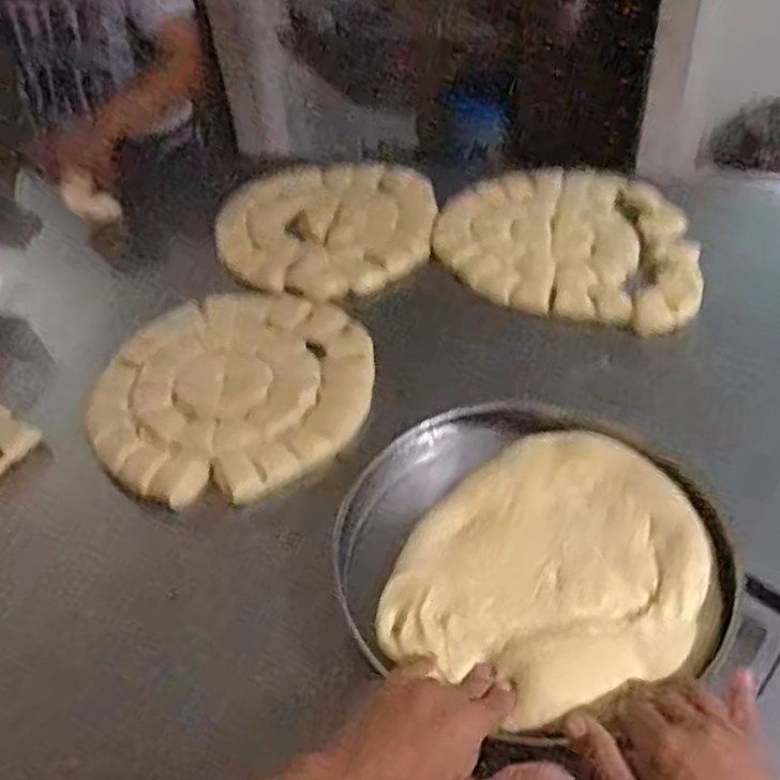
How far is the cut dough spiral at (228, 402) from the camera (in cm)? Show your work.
Edge pixels: (87, 400), (371, 400)
Real size ≈ 30.6 cm
Size in the image = 371 − 87 = 284 px
Focal length ≈ 800 px
Depth = focal length × real size / size in the image = 800 × 30.6 / 284 = 86.2 cm
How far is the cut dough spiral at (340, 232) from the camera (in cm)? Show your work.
Edge pixels: (214, 232), (432, 232)
Real size ≈ 29.2 cm
Size in the image = 432 − 214 = 218 px
Depth = focal length × real size / size in the image = 800 × 29.2 / 218 = 107.2 cm
